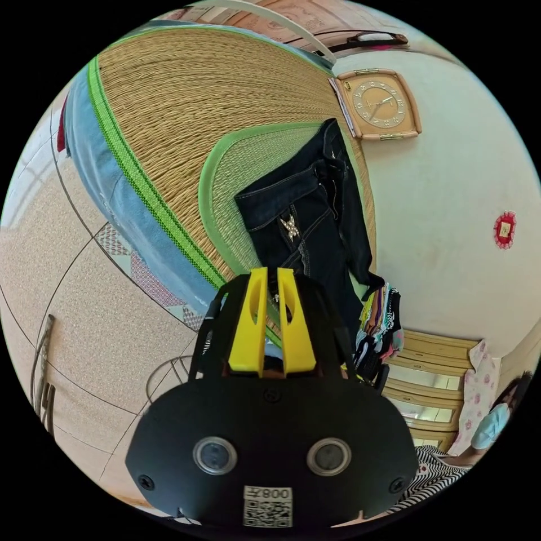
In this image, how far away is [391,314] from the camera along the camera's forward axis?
91.0 centimetres

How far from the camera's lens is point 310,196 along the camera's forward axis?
24.8 cm

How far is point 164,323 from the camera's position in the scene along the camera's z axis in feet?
2.10

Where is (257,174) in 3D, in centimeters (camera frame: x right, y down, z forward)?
(-2.1, -13.9, 19.2)

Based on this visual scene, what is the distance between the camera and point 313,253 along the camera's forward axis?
0.936 ft

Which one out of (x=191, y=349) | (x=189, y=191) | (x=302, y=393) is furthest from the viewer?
(x=191, y=349)

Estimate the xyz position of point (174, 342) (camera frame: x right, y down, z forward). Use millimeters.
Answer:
(-505, 344, 688)

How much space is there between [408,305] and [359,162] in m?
1.42

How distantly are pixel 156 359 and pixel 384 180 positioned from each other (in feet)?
5.30

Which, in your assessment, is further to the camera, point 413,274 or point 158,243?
point 413,274

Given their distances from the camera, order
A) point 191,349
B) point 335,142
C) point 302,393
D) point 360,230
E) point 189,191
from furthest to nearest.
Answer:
1. point 191,349
2. point 360,230
3. point 335,142
4. point 189,191
5. point 302,393

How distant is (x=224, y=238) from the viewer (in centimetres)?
17.4

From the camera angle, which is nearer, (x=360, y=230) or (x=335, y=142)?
(x=335, y=142)

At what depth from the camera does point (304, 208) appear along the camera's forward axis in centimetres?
24.2

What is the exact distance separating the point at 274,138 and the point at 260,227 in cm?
16.5

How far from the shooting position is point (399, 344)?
107.3cm

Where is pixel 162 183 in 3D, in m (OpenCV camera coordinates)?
(-0.102, -0.086, 0.110)

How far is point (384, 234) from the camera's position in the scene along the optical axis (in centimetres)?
95.9

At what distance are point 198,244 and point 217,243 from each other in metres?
0.02

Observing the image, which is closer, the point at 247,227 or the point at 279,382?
the point at 279,382

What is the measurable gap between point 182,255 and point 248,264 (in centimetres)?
8.3

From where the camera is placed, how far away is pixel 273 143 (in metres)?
0.20

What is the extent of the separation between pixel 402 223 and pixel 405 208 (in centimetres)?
11.6
